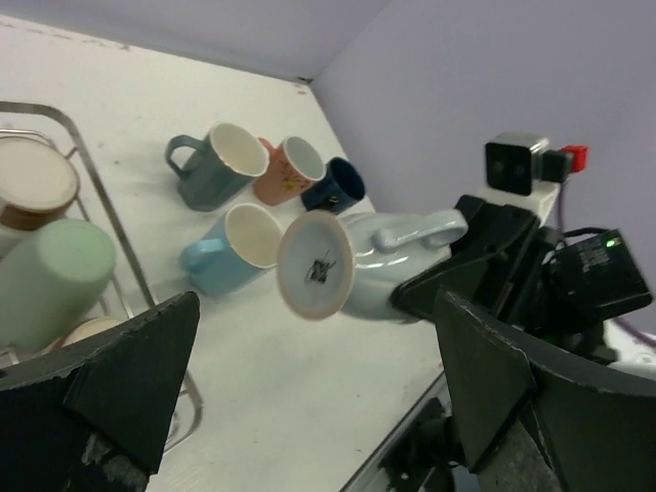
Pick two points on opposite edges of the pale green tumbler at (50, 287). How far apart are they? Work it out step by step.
True span ≈ 6.7 cm
Endpoints: (12, 249), (80, 317)
Apparent span = √((80 - 12)² + (317 - 249)²) = 96 px
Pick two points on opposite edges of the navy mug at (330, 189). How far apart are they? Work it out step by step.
True span ≈ 11.7 cm
Endpoints: (305, 206), (357, 172)
Apparent span = √((357 - 305)² + (206 - 172)²) = 62 px
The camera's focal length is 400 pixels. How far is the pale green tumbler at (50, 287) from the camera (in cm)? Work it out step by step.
Distance = focal length × true span / apparent span = 400 × 6.7 / 96 = 27.9 cm
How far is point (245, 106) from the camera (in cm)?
73.6
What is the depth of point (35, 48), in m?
0.49
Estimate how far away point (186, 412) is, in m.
0.41
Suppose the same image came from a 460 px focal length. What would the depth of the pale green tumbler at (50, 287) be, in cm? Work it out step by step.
Distance = focal length × true span / apparent span = 460 × 6.7 / 96 = 32.1 cm
